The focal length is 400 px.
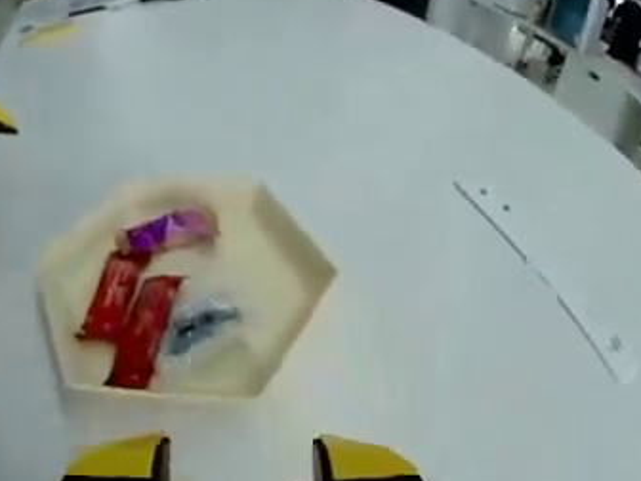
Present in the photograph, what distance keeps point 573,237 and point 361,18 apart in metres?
0.84

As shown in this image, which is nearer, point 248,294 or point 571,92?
point 248,294

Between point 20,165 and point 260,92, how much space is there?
1.122ft

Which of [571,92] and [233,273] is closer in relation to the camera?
[233,273]

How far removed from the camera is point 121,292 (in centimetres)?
26.1

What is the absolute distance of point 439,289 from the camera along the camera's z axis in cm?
34.3

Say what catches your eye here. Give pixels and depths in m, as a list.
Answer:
- beige hexagonal tray [285,266]: 0.320 m
- large white oval table [443,128]: 0.567 m
- thin strip [537,270]: 0.386 m

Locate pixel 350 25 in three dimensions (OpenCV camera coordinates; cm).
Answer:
(9.3, -53.3, 91.2)

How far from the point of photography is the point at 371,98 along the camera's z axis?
596 millimetres

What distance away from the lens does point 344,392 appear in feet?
0.86

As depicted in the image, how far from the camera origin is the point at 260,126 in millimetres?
484

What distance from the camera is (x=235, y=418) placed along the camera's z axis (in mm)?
234

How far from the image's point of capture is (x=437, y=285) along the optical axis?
0.35 meters

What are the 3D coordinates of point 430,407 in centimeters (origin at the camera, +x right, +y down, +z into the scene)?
(8.2, 11.5, 26.3)

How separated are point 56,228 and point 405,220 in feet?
1.11

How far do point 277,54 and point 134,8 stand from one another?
22.17 inches

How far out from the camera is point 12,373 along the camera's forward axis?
0.705ft

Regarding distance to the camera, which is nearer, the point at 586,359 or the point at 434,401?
the point at 434,401
